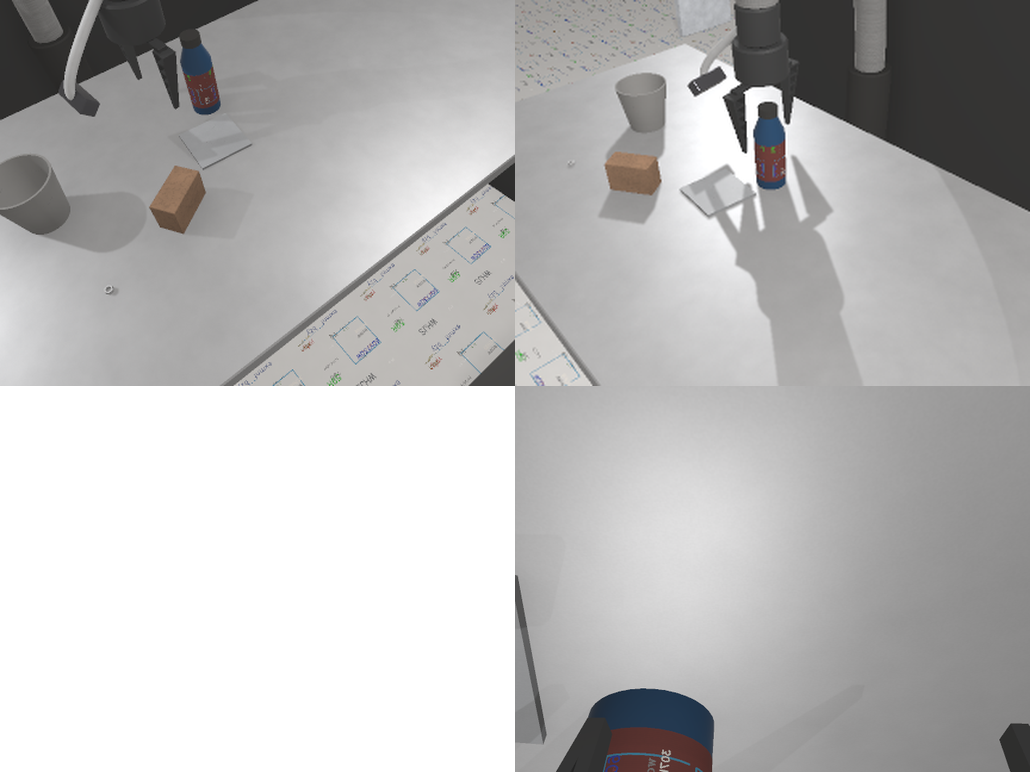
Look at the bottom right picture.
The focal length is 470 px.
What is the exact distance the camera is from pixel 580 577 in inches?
4.99

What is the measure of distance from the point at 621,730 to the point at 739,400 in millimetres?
111

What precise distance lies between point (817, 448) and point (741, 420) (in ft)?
0.058

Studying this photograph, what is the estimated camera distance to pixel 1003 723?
0.618ft

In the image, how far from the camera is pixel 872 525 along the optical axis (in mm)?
119

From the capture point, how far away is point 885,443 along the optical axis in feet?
0.340

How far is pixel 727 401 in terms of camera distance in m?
0.096

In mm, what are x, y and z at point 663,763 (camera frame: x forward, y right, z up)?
(146, -34, -58)

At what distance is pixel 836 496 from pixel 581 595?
7.6 centimetres

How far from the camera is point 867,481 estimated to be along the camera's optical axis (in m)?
0.110

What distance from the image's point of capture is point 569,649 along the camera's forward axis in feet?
0.482

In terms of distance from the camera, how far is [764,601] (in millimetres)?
136

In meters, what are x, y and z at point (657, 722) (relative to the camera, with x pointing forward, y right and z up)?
(0.154, -0.038, -0.048)

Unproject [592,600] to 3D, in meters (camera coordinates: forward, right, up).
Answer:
(0.133, -0.051, -0.006)

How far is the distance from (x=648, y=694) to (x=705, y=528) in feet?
0.241

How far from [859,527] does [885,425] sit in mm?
27

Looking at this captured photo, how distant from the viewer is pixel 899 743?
0.197 metres
